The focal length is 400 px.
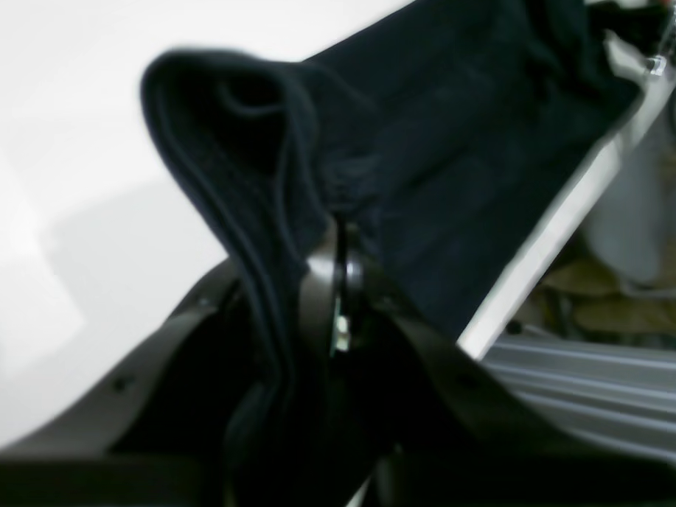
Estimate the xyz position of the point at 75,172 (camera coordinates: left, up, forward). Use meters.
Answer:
(0.112, 0.035, 0.160)

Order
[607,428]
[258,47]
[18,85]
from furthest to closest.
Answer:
[607,428], [258,47], [18,85]

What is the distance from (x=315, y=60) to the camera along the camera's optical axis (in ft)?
0.760

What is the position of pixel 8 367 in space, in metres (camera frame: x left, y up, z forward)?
(0.134, -0.046, 0.148)

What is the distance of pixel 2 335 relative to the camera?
5.76 inches

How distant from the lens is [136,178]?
175mm

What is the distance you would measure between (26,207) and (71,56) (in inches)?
2.59

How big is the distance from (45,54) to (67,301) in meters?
0.102

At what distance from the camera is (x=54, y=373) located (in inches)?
6.20

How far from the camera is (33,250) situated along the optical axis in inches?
5.99

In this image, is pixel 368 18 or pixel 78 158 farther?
pixel 368 18

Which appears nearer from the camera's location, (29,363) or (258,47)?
(29,363)

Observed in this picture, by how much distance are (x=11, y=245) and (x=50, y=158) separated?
39 millimetres

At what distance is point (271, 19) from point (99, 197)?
13.3 centimetres

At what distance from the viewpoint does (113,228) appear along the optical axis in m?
0.170

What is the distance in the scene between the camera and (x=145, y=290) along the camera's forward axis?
179 mm

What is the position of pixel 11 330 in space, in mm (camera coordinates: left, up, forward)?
(132, -31, 148)

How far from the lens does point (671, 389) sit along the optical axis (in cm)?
31.7

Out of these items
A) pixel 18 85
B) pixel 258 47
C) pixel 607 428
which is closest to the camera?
pixel 18 85

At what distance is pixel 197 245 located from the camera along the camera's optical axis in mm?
194

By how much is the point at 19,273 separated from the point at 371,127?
18.9 cm

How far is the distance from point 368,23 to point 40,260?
225 millimetres
